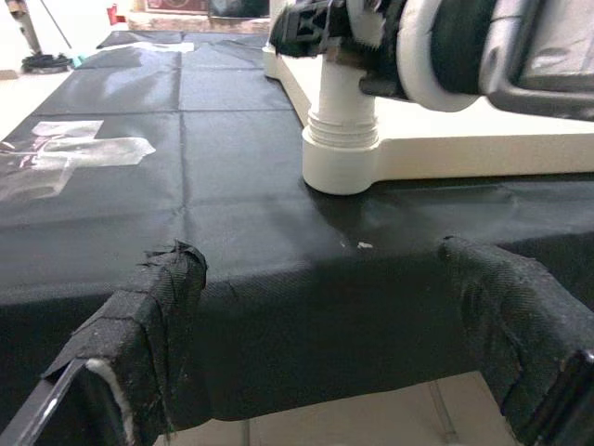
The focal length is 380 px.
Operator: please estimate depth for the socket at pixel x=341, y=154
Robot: It's 24.4 cm away.
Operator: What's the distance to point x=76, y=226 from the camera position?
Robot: 22.0 cm, roughly.
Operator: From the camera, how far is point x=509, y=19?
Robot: Approximately 11.7 cm.
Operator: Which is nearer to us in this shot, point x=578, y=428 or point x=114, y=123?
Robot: Looks like point x=578, y=428.
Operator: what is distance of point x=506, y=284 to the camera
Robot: Approximately 7.7 cm.
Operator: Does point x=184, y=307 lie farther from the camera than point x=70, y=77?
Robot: no
